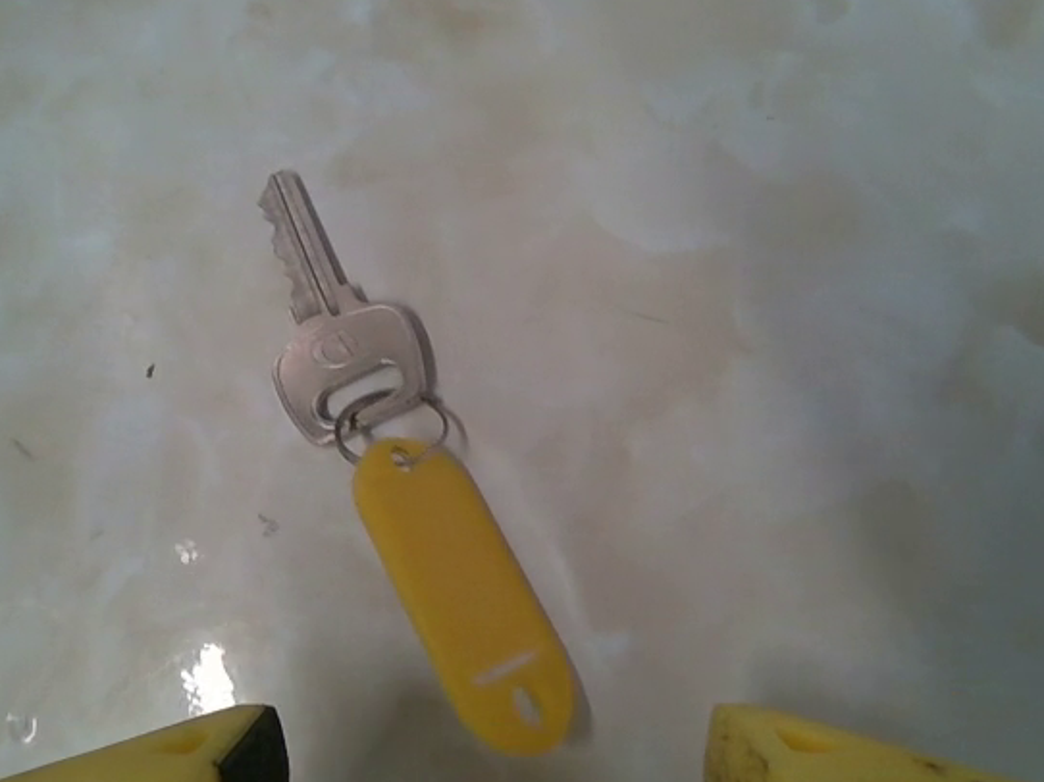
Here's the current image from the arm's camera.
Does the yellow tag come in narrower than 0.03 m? Yes
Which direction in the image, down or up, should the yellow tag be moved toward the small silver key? Up
